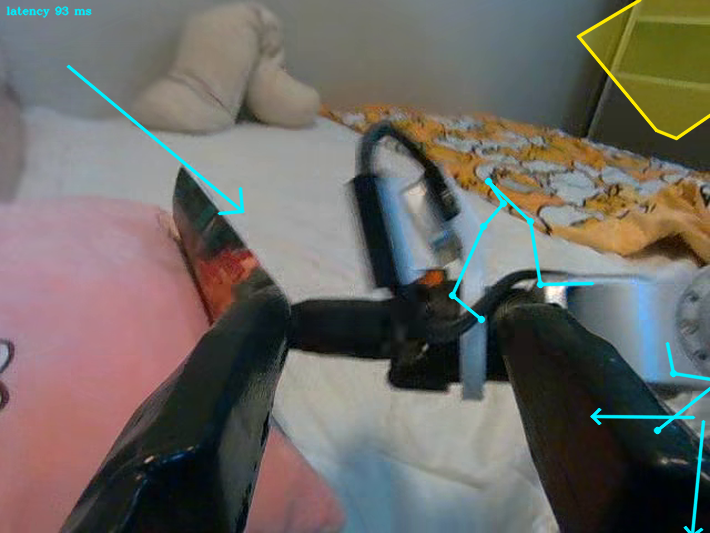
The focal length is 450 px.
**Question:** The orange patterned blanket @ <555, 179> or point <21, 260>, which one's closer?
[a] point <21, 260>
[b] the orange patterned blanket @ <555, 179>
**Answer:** a

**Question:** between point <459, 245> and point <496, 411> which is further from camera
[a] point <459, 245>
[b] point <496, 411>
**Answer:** b

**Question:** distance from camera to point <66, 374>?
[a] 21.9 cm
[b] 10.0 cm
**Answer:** a

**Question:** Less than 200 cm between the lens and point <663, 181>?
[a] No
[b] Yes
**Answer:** b

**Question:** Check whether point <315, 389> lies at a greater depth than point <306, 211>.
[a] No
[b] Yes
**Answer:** a

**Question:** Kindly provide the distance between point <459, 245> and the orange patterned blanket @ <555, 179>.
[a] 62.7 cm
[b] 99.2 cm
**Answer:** b

